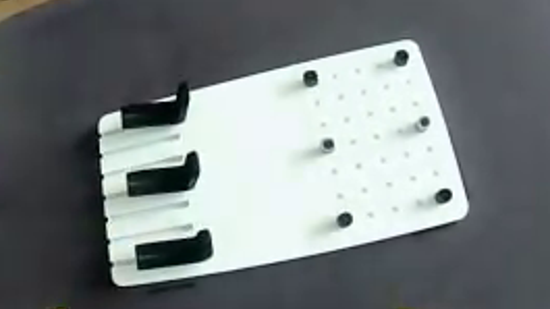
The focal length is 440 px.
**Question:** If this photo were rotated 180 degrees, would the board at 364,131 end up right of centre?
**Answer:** no

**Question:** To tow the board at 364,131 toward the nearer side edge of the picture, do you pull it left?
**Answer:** no

